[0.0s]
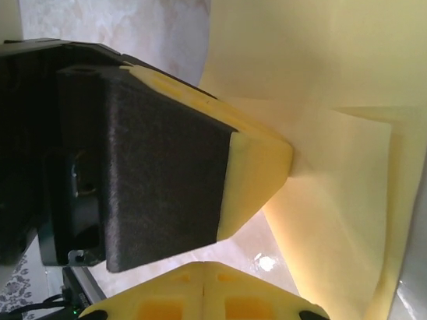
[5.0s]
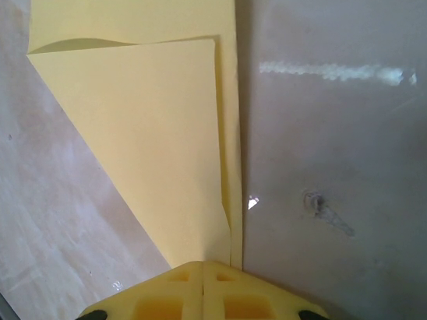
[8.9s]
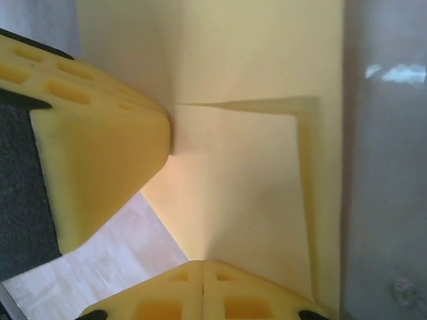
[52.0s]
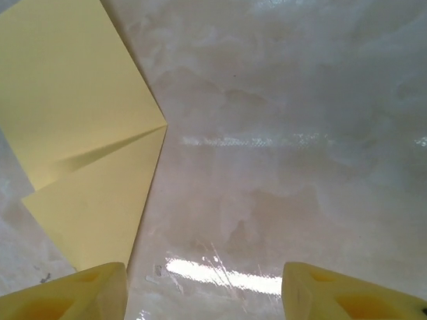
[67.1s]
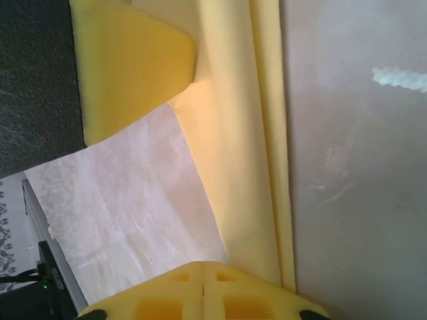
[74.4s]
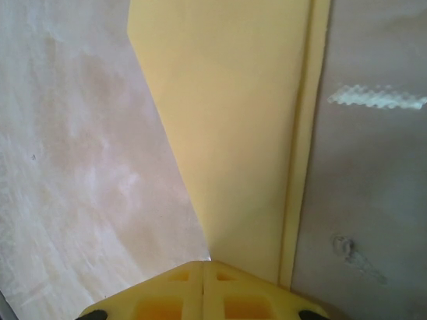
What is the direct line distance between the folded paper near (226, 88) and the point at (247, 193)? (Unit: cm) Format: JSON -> {"value_cm": 2.7}
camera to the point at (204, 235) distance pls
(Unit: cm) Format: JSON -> {"value_cm": 9.1}
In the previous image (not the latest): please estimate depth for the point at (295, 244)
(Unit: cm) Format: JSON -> {"value_cm": 7.5}
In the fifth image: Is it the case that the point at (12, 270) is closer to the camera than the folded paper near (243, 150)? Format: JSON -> {"value": false}
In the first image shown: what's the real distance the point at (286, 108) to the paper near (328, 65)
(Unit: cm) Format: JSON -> {"value_cm": 2.1}
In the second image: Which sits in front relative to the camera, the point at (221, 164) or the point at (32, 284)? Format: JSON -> {"value": "point at (221, 164)"}
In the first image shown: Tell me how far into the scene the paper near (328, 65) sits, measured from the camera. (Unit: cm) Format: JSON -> {"value_cm": 10.0}
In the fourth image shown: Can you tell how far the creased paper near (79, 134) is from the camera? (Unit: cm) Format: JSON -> {"value_cm": 19.3}
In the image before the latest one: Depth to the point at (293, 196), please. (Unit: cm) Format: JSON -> {"value_cm": 7.3}
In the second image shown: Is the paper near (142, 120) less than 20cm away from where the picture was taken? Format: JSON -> {"value": true}
